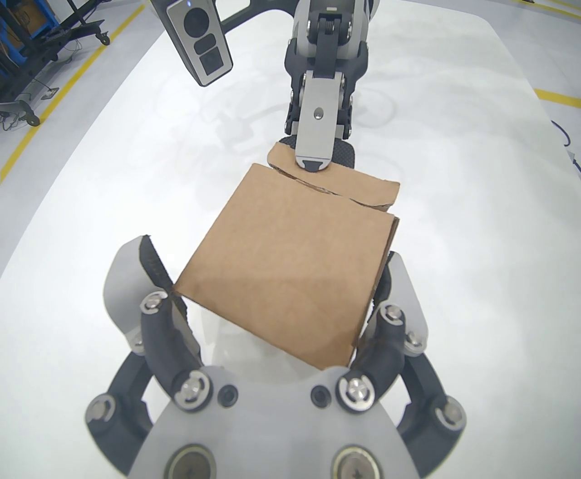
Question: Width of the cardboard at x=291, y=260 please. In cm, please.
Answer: ~8 centimeters

